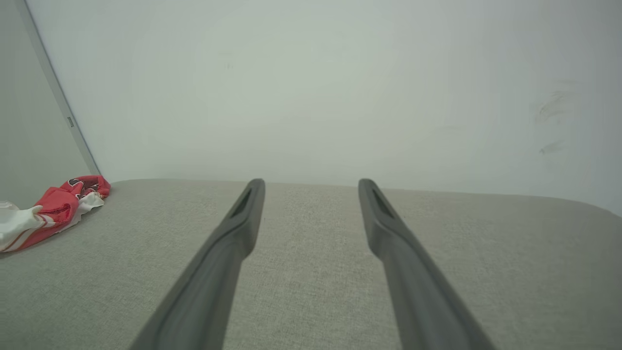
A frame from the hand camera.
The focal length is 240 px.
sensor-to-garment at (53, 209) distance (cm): 41
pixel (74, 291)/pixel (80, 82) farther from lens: pixel (80, 82)
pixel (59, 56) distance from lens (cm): 76
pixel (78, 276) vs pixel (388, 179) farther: pixel (388, 179)
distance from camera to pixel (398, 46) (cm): 51
